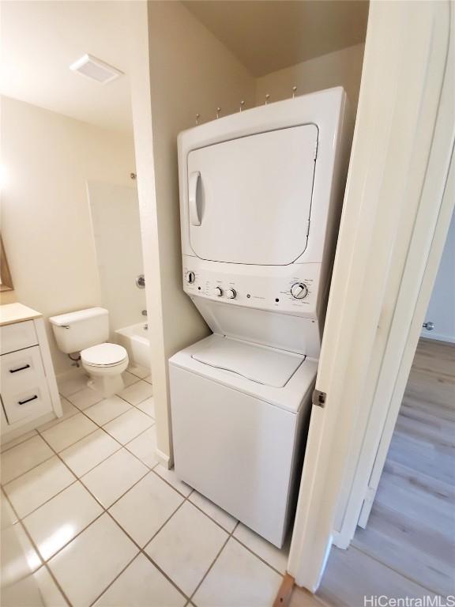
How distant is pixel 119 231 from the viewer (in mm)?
2543

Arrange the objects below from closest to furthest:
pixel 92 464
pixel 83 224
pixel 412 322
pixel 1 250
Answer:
pixel 412 322 → pixel 92 464 → pixel 1 250 → pixel 83 224

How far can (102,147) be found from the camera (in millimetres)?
2268

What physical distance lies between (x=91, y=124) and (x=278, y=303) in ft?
8.15

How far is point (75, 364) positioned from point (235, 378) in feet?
6.98

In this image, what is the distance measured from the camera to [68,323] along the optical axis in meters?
2.09

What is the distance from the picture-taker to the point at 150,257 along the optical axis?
3.92 feet

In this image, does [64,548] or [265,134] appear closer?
[265,134]

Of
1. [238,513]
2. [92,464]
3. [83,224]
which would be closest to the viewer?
[238,513]

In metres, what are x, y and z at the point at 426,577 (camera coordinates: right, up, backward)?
(0.87, -1.20, -1.04)

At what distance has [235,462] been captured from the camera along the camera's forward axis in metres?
1.09

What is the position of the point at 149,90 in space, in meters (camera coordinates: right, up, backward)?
(-0.32, 0.88, -0.99)

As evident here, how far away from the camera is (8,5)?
102cm

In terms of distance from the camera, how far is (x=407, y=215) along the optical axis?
729 millimetres

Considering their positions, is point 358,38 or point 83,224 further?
point 83,224

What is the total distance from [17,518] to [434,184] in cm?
235

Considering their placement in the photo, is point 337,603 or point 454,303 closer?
point 337,603

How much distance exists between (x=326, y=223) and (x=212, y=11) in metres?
1.17

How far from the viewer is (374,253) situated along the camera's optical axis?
0.61 metres

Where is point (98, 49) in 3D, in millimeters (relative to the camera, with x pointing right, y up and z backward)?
(-691, 1359, -1274)

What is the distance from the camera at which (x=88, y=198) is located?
225cm

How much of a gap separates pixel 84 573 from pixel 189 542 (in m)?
0.45

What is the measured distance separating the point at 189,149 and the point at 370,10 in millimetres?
710
